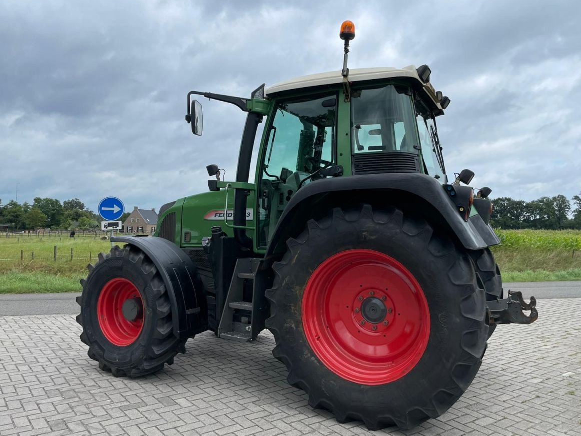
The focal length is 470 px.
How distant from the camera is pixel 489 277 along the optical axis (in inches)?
187

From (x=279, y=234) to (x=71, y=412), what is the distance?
216 cm

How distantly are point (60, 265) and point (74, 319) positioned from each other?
1066 cm

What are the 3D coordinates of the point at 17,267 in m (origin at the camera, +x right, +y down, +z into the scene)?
(-9.70, 1.74, 16.80)

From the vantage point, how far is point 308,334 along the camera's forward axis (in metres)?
3.70

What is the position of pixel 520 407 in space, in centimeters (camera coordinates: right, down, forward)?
(194, 160, 393)

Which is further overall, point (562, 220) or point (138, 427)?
point (562, 220)

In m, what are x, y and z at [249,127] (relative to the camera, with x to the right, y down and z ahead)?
(-0.39, -0.87, 4.53)

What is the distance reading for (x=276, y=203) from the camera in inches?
176

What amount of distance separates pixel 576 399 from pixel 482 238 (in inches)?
64.3

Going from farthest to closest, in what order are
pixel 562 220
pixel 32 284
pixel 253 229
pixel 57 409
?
1. pixel 562 220
2. pixel 32 284
3. pixel 253 229
4. pixel 57 409

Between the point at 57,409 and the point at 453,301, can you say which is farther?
the point at 57,409

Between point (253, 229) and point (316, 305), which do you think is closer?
point (316, 305)

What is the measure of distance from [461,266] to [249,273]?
80.8 inches

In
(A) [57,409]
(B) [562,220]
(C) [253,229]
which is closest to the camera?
(A) [57,409]

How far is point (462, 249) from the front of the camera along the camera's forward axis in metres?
3.40

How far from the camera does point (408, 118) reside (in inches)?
152

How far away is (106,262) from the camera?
15.9ft

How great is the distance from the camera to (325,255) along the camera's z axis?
359cm

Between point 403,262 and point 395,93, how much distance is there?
1.43 meters

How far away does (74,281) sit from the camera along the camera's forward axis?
1376 centimetres

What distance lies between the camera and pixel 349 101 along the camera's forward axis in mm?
3964

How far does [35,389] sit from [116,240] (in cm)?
158
